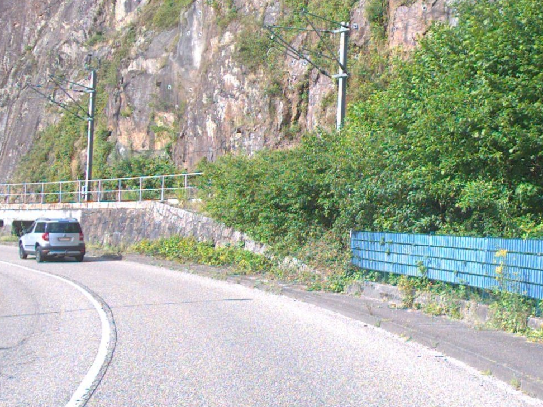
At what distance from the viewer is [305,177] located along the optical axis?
26.3 m

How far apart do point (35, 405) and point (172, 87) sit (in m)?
45.9

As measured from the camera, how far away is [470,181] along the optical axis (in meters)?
17.5

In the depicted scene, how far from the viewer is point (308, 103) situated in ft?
145

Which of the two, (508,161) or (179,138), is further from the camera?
(179,138)

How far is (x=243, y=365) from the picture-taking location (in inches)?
420

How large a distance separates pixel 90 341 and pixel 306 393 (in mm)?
5641

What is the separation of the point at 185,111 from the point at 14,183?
66.4ft

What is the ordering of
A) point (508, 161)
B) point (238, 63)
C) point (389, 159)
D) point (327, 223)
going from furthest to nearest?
point (238, 63) → point (327, 223) → point (389, 159) → point (508, 161)

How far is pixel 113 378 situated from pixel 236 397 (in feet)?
6.51

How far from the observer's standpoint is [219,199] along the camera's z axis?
30.0 m

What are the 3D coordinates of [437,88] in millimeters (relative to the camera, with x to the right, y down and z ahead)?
(3501, -2319, 18922)

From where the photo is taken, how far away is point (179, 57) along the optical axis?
5412cm

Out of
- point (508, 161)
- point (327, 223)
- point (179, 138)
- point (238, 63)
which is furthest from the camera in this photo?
point (179, 138)

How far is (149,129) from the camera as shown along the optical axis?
55.9 meters

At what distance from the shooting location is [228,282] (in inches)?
1015

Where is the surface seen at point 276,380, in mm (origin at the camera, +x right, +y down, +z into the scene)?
(51, 1829, 9767)

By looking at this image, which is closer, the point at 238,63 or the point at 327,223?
the point at 327,223

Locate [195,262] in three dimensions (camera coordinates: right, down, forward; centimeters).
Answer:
(-276, 203, 3320)

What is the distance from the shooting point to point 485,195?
51.2 ft

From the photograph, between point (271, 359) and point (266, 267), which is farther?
point (266, 267)

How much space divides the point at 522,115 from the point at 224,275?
12624 millimetres

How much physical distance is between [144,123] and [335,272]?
113 feet
